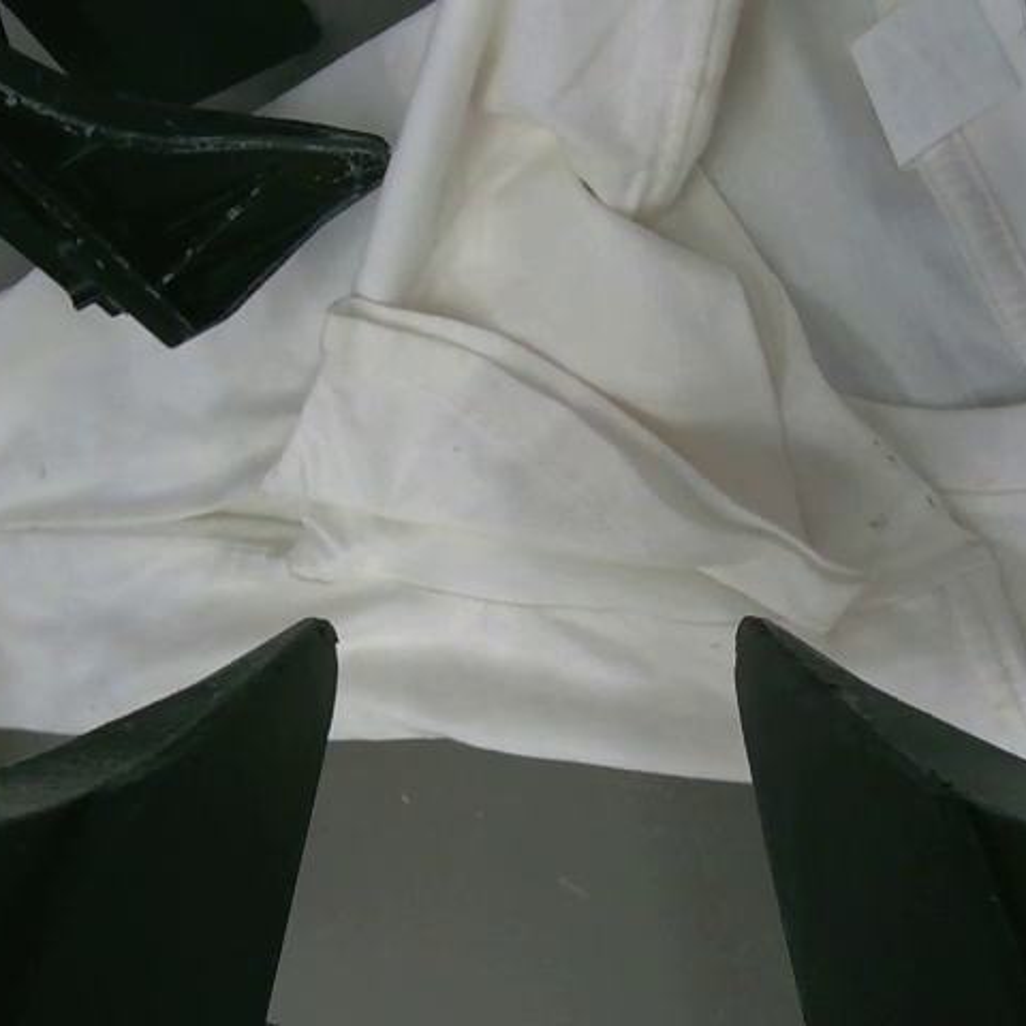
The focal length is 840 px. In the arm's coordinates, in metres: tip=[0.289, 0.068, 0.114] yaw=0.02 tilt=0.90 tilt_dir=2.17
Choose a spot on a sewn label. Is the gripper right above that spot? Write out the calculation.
Sewn label: pixel (935, 86)
Where the gripper would land: (695, 568)
Error right in the image ≈ 0.043 m
Error up in the image ≈ 0.110 m
Image right, in the arm's axes = (cos(yaw), sin(yaw)) = (cos(0.02), sin(0.02)) = (1.000, 0.020)
Image up, in the arm's axes = (-sin(yaw), cos(yaw)) = (-0.020, 1.000)
Move = error right * image right + error up * image up = 0.043 * (1.000, 0.020) + 0.110 * (-0.020, 1.000) = (0.041, 0.111) m
Target = tip + move = (0.289, 0.068) + (0.041, 0.111) = (0.330, 0.179) m
Length of the move = sqrt(0.041^2 + 0.111^2) = 0.118 m
Lined up (within 0.02 m)? 0.118 >= 0.02, so no
